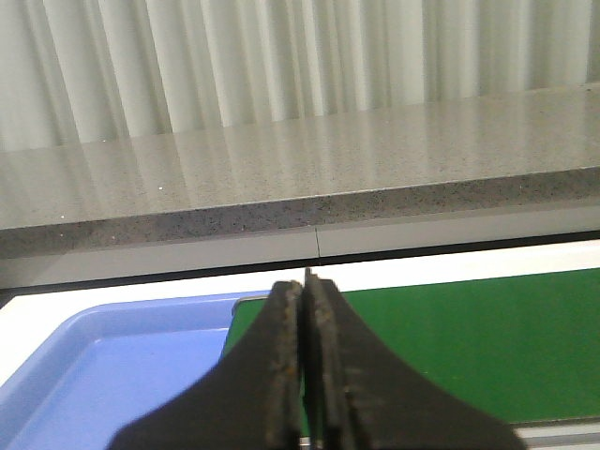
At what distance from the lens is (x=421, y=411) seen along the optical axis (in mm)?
61

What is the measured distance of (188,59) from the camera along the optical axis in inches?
41.47

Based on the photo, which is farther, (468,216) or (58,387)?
(468,216)

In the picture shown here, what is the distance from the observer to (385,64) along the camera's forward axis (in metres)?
1.045

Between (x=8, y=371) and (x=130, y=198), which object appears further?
(x=130, y=198)

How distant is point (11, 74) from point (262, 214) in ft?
2.774

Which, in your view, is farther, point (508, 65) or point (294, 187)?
point (508, 65)

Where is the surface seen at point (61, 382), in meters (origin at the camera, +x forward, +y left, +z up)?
(0.430, 0.222, -0.166)

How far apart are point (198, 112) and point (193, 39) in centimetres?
16.1

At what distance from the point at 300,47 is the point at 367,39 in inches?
5.98

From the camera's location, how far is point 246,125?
3.596 feet

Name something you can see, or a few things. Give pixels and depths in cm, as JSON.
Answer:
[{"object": "blue tray", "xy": [104, 375], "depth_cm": 43.6}]

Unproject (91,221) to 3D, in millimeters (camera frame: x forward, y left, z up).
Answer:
(581, 263, -22)

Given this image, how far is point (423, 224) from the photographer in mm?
572

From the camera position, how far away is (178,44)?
40.89 inches

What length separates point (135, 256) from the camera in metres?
0.601

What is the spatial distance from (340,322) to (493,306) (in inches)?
11.88

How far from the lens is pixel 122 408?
15.40 inches
